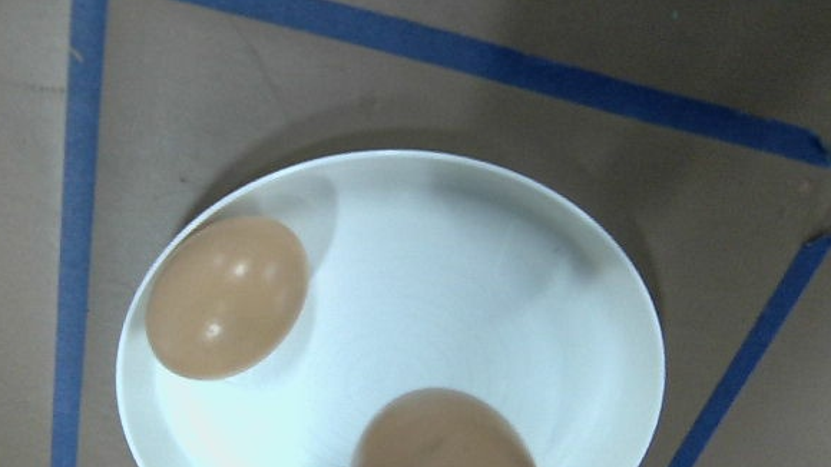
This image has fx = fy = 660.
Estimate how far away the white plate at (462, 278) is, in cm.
21.9
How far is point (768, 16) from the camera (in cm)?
18.8
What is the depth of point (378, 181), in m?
0.203
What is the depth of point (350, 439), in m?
0.251
